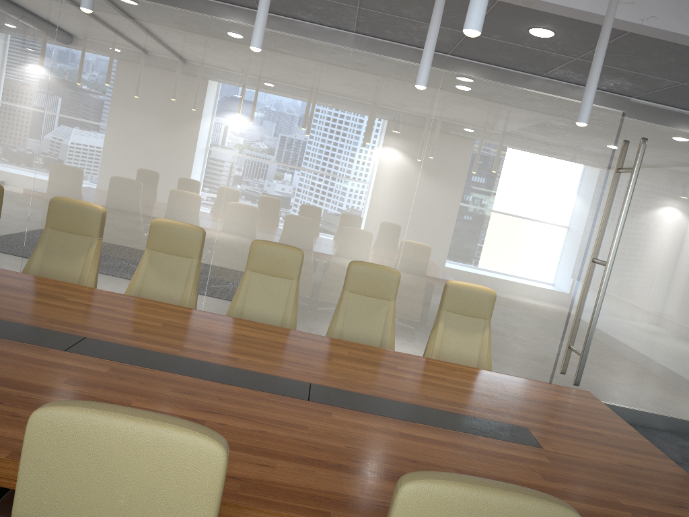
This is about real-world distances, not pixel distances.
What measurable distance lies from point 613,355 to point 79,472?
6.58 meters

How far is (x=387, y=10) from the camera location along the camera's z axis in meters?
5.16

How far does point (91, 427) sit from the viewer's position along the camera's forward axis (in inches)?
49.8

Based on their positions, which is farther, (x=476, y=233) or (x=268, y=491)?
(x=476, y=233)

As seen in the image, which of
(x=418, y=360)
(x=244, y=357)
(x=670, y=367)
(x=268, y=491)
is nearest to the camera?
(x=268, y=491)

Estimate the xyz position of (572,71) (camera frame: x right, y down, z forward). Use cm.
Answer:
(221, -182, 578)

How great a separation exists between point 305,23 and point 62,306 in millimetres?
3948

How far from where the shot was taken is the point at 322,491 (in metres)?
2.14

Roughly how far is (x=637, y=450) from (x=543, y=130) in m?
3.94

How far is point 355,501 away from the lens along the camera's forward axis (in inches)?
83.7

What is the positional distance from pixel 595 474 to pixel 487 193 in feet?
13.1

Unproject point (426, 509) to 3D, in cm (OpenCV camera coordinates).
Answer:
(18, 55, 130)

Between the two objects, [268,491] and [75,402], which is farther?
[268,491]

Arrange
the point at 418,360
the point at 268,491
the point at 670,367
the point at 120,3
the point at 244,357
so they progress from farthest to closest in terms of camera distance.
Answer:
the point at 670,367 > the point at 120,3 > the point at 418,360 > the point at 244,357 > the point at 268,491

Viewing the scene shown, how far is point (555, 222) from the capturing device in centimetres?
650

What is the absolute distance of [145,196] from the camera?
639 centimetres

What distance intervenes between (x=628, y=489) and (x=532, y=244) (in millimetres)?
4038

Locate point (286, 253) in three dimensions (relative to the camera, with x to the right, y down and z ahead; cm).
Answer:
(-45, -4, 471)

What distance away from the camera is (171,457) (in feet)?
4.19

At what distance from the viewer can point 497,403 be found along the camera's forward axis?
11.8ft

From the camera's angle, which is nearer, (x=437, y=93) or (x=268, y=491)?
(x=268, y=491)

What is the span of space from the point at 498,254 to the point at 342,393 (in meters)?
3.84

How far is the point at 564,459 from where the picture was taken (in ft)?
9.68
